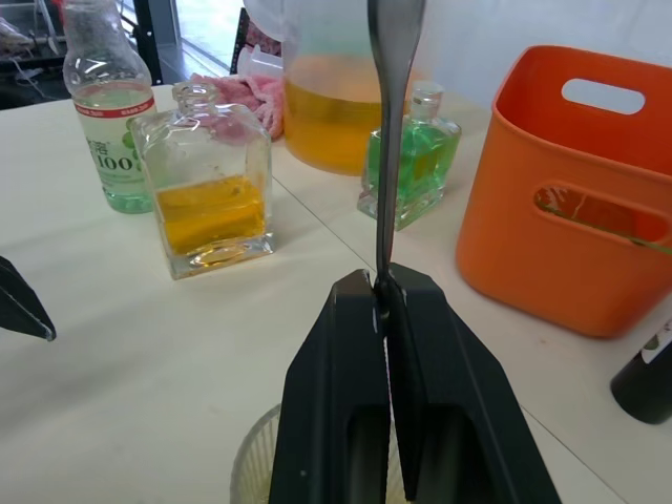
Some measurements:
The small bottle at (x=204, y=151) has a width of 9.1 cm.
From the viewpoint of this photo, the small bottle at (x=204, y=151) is 29.6 cm away.
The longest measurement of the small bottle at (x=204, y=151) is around 14.7 cm.
